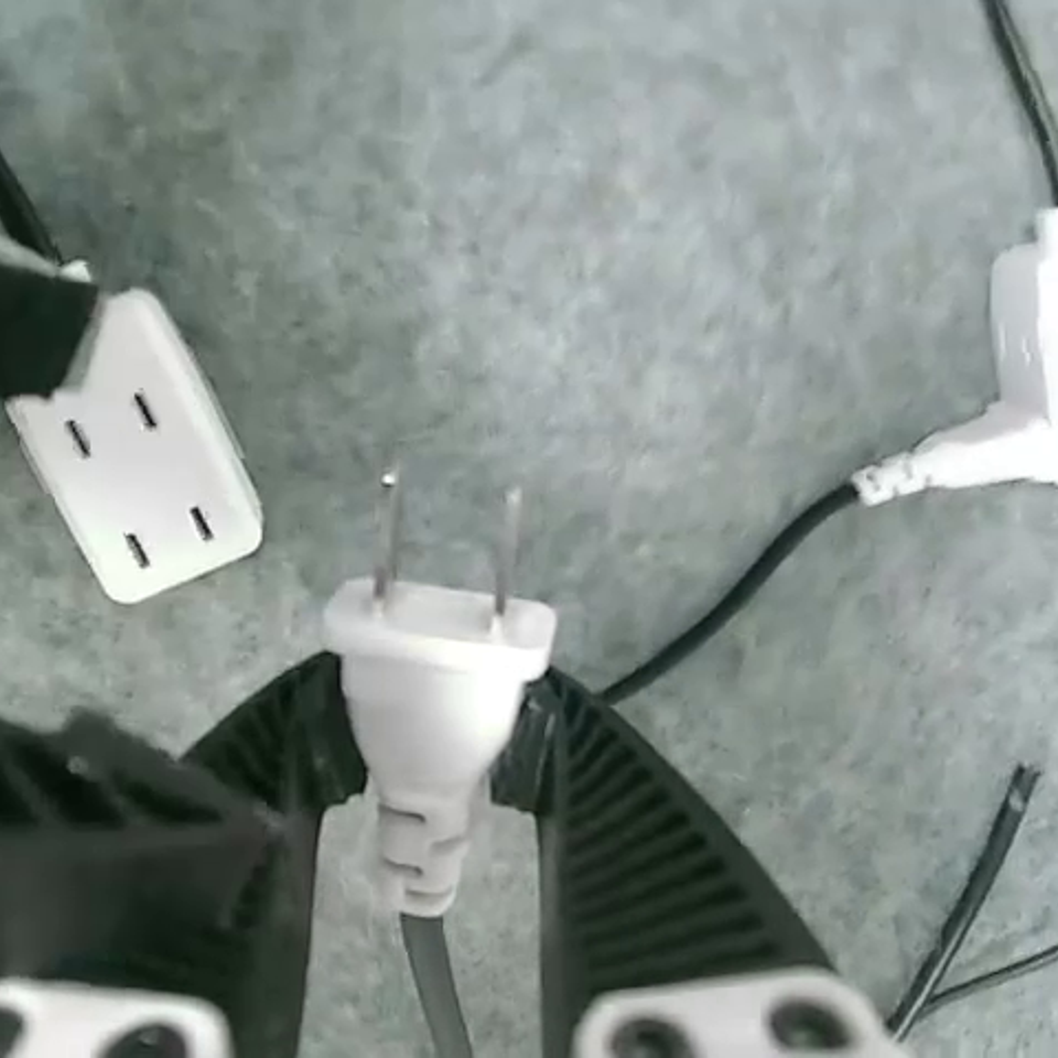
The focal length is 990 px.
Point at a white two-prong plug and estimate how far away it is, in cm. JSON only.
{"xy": [441, 662], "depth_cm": 10.9}
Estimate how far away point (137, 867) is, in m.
0.07
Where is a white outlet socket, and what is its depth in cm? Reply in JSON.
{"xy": [133, 450], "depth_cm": 17.3}
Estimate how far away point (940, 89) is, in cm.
21.0
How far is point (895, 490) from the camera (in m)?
0.22
